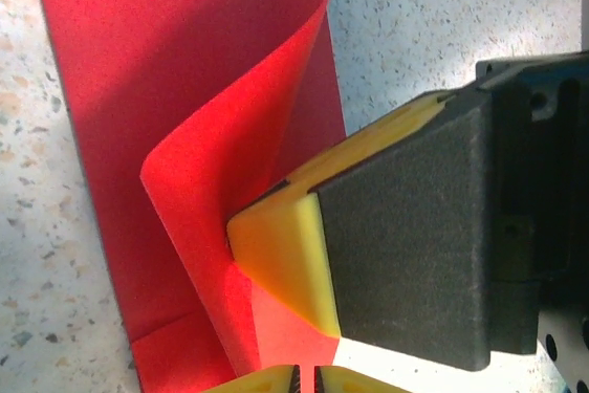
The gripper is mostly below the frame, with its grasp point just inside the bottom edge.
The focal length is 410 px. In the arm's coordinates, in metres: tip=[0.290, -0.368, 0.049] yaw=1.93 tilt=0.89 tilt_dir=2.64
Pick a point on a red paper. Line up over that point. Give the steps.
Red paper: at (223, 67)
Spot straight below the gripper: (225, 357)
Error right in the picture ≈ -0.003 m
Error up in the picture ≈ 0.086 m
Picture right, in the arm's axes = (cos(yaw), sin(yaw)) = (cos(1.93), sin(1.93)) = (-0.352, 0.936)
Picture up, in the arm's axes = (-sin(yaw), cos(yaw)) = (-0.936, -0.352)
Move = error right × picture right + error up × picture up = -0.003 × (-0.352, 0.936) + 0.086 × (-0.936, -0.352) = (-0.079, -0.033) m
Goal = tip + move = (0.290, -0.368) + (-0.079, -0.033) = (0.211, -0.401) m
Distance to move = √((-0.079)² + (-0.033)²) = 0.086 m
Lined up already (within 0.02 m)? 0.086 ≥ 0.02, so no
